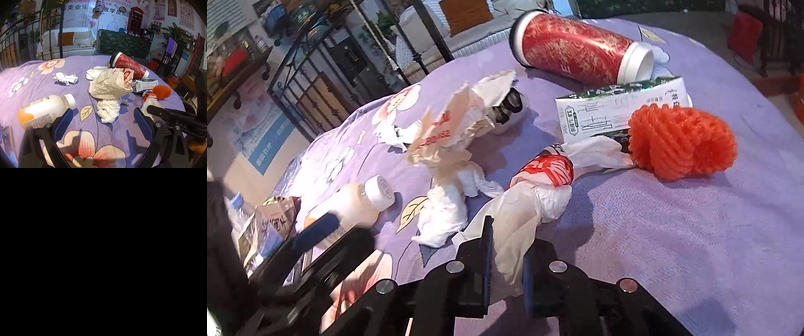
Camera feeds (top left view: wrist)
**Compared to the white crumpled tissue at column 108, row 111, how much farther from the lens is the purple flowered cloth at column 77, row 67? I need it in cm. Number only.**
16.3

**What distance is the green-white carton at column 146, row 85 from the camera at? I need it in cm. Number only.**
26.0

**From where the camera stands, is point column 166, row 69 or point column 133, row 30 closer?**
point column 166, row 69

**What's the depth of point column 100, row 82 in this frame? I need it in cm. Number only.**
22.8

